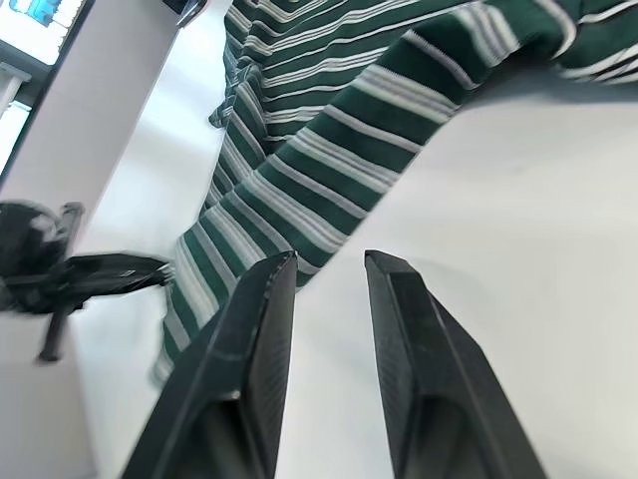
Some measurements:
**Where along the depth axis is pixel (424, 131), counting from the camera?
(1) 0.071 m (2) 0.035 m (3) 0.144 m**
(3) 0.144 m

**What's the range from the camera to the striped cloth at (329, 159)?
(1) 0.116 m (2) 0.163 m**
(2) 0.163 m

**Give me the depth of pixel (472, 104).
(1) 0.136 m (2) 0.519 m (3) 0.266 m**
(1) 0.136 m

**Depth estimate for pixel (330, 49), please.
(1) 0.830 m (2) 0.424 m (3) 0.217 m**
(3) 0.217 m

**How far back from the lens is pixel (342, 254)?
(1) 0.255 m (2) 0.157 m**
(2) 0.157 m

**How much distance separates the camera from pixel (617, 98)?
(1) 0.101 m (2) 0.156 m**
(1) 0.101 m

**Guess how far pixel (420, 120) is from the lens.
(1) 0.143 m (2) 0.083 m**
(1) 0.143 m

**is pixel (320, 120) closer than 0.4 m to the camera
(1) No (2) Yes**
(2) Yes

